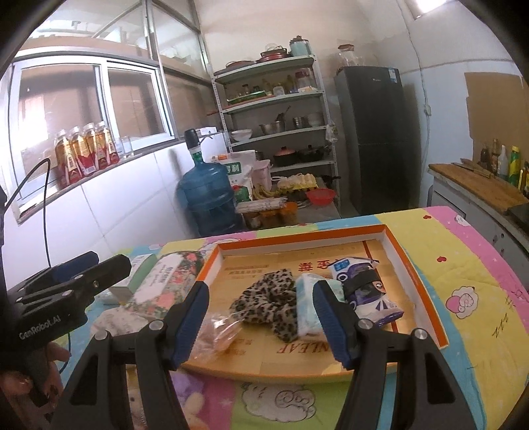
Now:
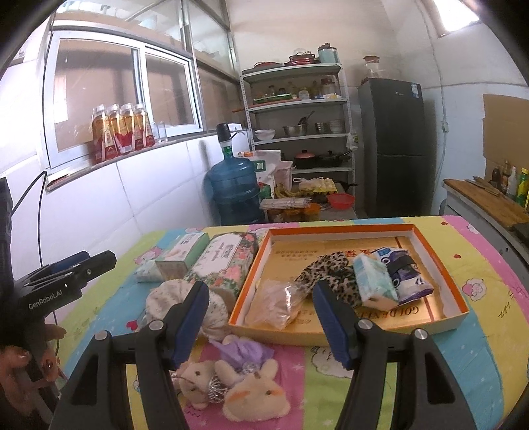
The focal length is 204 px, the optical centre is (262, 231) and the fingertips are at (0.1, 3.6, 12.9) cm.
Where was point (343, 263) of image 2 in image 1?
[284, 285]
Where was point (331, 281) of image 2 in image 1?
[265, 310]
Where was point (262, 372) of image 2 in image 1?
[185, 407]
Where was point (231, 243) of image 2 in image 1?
[171, 265]
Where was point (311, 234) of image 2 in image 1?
[265, 246]
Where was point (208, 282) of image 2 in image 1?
[143, 310]
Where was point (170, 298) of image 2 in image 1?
[109, 327]
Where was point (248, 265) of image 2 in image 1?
[186, 288]
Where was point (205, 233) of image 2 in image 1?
[154, 254]
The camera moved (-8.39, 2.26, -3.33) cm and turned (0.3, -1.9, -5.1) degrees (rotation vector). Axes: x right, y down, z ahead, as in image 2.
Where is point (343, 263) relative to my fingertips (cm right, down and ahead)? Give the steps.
Same point in image 1: (284, 285)
Lens distortion: too large to triangulate
Estimated depth ≈ 26.6 cm
Right of the camera ≈ 11.3 cm
Down from the camera ≈ 4.5 cm
From the fingertips = (right, down, depth) − fingertips = (11.3, 4.5, 26.6) − (0.1, 3.6, 12.9) = (11.2, 0.9, 13.7) cm
If I closed now, would that point be between the fingertips? no
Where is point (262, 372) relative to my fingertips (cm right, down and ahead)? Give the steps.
Same point in image 1: (185, 407)
Lens distortion: too large to triangulate
Estimated depth ≈ 15.4 cm
Right of the camera ≈ 0.0 cm
Down from the camera ≈ 13.0 cm
From the fingertips = (right, down, depth) − fingertips = (0.0, 13.0, 15.4) − (0.1, 3.6, 12.9) = (-0.1, 9.4, 2.5) cm
If I closed now, would that point be between the fingertips? no
